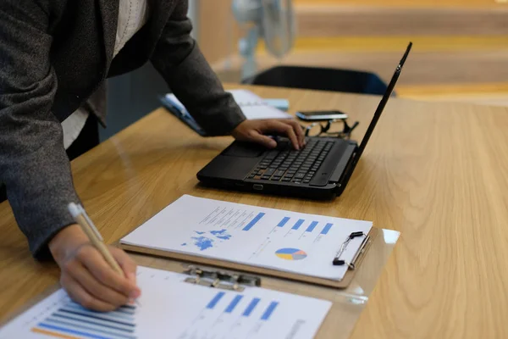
the clipboard metal clip at x=220, y=279 vs the laptop nearer	the clipboard metal clip
the document with bar chart at x=252, y=236 to the clipboard metal clip at x=220, y=279 dist	0.12 m
deeper object, the clipboard at x=268, y=270 vs the laptop keyboard	the laptop keyboard
the document with bar chart at x=252, y=236 camera range	1.25 m
